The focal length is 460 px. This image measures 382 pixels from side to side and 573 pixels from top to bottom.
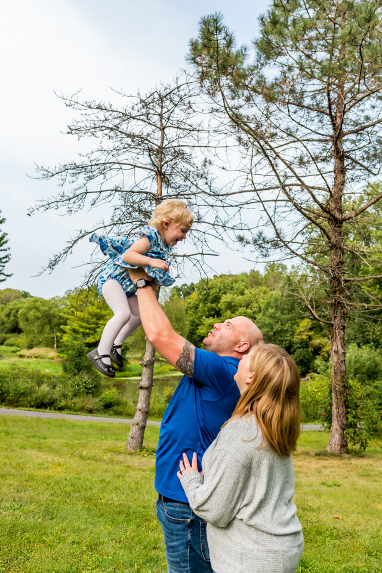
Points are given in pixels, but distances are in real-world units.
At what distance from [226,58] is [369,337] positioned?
18.6 m

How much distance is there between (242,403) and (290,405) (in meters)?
0.18

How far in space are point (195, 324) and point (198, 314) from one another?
115cm

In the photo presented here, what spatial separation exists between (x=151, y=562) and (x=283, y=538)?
2922 millimetres

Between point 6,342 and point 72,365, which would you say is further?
point 6,342

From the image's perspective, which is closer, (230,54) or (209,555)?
(209,555)

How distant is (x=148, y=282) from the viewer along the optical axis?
2.12 m

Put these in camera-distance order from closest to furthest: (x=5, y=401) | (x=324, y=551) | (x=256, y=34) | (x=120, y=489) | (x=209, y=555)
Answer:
1. (x=209, y=555)
2. (x=324, y=551)
3. (x=120, y=489)
4. (x=256, y=34)
5. (x=5, y=401)

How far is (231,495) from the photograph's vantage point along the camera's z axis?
5.20ft

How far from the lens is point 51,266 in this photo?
8.09 metres

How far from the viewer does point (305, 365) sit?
109 feet

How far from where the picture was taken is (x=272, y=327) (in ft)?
118

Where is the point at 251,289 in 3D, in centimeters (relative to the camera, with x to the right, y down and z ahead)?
(595, 32, 4547)

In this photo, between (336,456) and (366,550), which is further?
(336,456)

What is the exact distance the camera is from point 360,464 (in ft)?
34.4

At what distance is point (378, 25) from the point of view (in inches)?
269

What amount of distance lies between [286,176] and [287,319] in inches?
1064

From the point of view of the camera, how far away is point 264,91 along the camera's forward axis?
7969 mm

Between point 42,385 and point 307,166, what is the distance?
618 inches

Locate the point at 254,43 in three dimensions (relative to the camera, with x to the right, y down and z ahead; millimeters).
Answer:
(1090, -4173, 7941)

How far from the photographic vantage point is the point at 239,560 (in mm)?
1604

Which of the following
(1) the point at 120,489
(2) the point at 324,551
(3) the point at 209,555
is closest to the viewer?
(3) the point at 209,555

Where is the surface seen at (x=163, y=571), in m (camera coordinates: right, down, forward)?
(-0.23, 2.37, 3.84)
